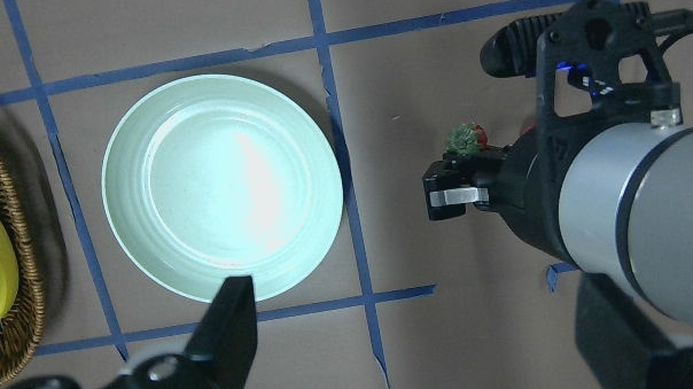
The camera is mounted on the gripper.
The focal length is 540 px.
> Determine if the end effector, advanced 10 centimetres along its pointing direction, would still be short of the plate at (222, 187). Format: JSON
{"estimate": true}
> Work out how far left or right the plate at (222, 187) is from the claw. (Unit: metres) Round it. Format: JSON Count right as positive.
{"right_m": -0.15}
